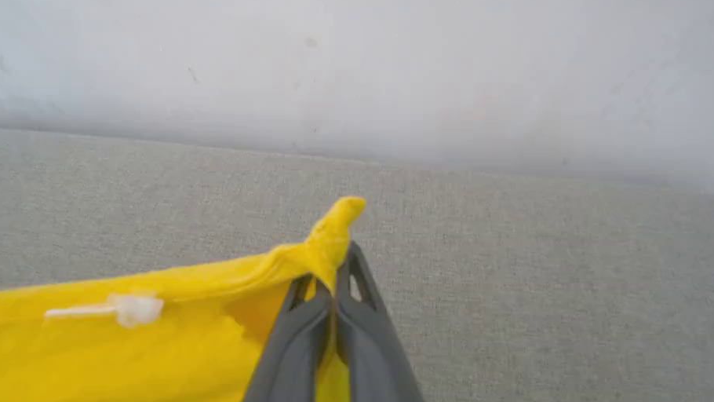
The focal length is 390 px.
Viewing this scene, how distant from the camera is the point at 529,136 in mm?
395

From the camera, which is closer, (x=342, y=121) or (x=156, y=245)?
(x=156, y=245)

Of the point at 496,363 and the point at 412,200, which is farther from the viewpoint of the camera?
the point at 412,200

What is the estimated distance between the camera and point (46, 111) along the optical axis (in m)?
0.45

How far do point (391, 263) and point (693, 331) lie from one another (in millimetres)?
191

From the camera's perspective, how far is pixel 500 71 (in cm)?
33.6

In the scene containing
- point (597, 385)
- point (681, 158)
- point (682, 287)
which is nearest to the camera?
point (597, 385)

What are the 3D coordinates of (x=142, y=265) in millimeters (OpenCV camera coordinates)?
(-142, 43, 247)

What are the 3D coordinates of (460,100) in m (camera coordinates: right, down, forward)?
(0.095, -0.093, 0.367)

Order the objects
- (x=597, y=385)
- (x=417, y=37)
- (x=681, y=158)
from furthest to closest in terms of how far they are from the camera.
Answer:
(x=681, y=158), (x=417, y=37), (x=597, y=385)

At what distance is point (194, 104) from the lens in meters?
0.41

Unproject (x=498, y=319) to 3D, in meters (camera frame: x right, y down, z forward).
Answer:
(0.085, 0.072, 0.241)

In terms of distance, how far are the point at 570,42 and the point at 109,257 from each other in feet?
1.22

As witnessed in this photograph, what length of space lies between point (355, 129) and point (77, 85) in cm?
31.2

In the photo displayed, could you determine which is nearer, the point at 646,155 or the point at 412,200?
the point at 412,200

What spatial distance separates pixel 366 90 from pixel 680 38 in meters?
0.24

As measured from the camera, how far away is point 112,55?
36.5 centimetres

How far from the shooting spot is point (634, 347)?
0.780 feet

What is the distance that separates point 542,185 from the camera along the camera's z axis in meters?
0.31

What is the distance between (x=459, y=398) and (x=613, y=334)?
10.7 centimetres

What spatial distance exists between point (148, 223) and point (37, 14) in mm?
247

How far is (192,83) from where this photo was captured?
38.7cm

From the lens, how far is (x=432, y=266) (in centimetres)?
26.0
